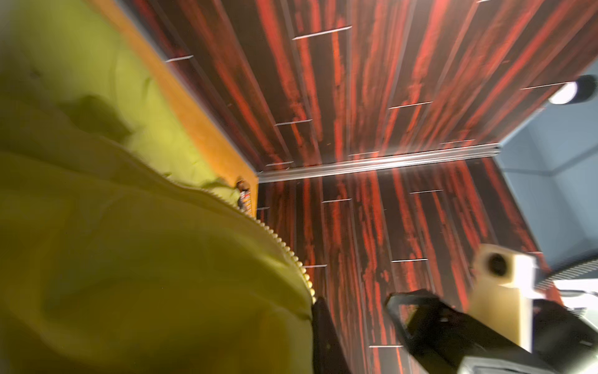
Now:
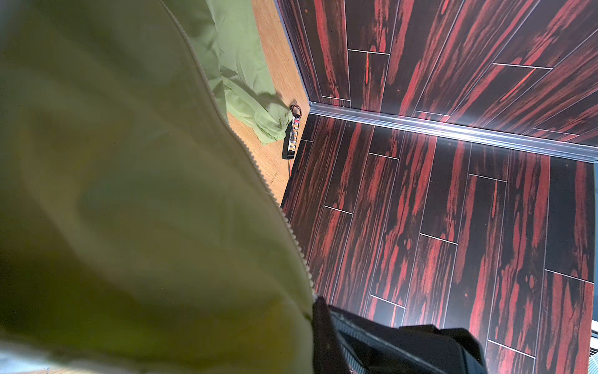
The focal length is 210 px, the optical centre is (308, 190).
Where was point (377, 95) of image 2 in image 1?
[313, 151]
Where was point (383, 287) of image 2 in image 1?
[379, 331]
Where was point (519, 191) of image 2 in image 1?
[454, 194]
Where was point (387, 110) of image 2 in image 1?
[326, 161]
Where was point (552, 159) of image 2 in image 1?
[466, 161]
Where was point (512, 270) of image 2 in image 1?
[479, 266]
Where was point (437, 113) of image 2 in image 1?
[367, 152]
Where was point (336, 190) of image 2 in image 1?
[303, 247]
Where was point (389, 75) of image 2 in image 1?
[317, 135]
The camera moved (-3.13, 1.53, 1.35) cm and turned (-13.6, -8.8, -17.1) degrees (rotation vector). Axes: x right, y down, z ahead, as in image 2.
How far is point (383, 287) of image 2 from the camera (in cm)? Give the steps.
Match in image 1: (379, 331)
Lens distortion: small, but non-square pixels can throw off triangulation
Depth by eye ≈ 69.0 cm
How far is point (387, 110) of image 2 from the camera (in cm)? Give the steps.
Match in image 1: (326, 161)
Lens distortion: small
Without the rotation = (326, 161) rotated by (13.6, 8.8, 17.1) degrees = (377, 119)
Shift in x = 377 - 387 = -10 px
Pixels from centre = 377 - 308 = 69 px
Depth = (focal length · move right - pixels from centre · move ahead) / shift = (210 · (-3.13) - 69 · 1.35) / (-10) = (-657.3 - 93.15) / (-10) = -750.45 / (-10) = 75.0 cm
